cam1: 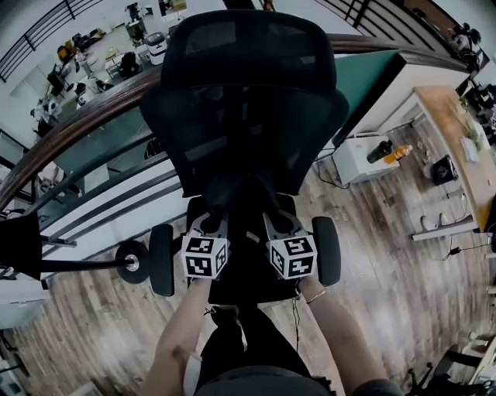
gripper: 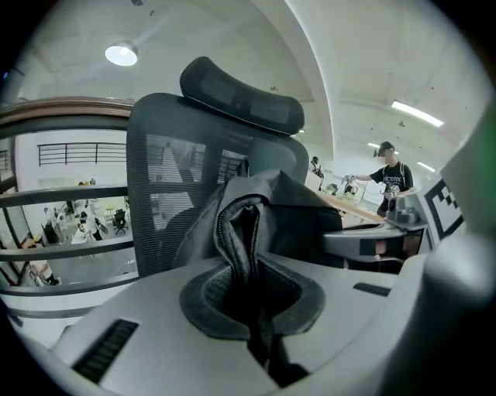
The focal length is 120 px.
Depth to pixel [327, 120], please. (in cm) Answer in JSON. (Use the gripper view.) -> {"value_cm": 182.3}
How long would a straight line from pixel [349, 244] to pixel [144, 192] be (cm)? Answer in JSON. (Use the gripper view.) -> {"value_cm": 32.3}
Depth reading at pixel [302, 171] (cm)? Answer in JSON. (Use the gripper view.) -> {"value_cm": 38.7}
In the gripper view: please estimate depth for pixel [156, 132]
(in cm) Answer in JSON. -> {"value_cm": 18.8}
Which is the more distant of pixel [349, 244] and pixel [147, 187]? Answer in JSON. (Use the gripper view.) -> {"value": "pixel [147, 187]"}
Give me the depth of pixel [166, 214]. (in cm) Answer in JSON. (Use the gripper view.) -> {"value_cm": 21.0}
